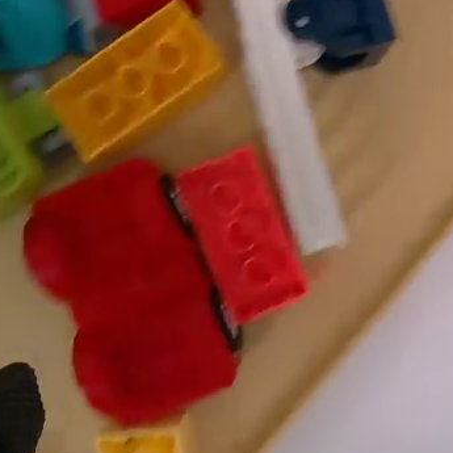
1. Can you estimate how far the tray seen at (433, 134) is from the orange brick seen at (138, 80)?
Around 12.0 cm.
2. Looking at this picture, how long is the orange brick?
Around 6.5 cm.
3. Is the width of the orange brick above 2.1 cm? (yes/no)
Yes.
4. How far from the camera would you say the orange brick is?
Around 19.4 cm.
